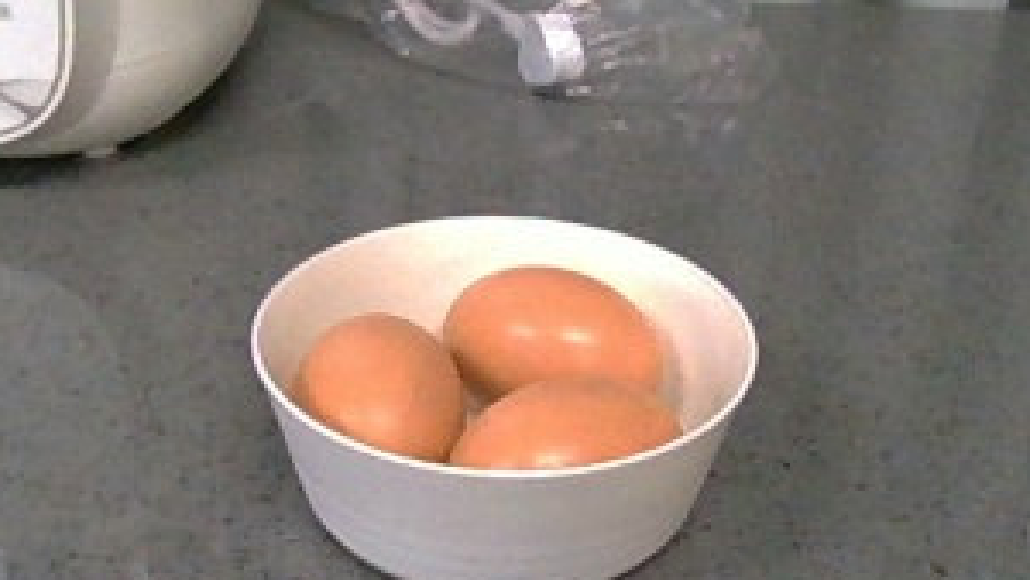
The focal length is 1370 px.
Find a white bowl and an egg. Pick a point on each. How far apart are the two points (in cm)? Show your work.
White bowl: pixel (485, 533), depth: about 28.9 cm
Egg: pixel (379, 379), depth: about 31.6 cm
Gap across the image: about 4.0 cm
Depth gap = 31.6 - 28.9 = 2.7 cm
Distance = sqrt(gap across the image^2 + depth gap^2) = sqrt(4.0^2 + 2.7^2) = 4.8 cm
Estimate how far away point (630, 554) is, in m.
0.31
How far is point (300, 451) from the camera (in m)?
0.31
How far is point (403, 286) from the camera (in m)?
0.37
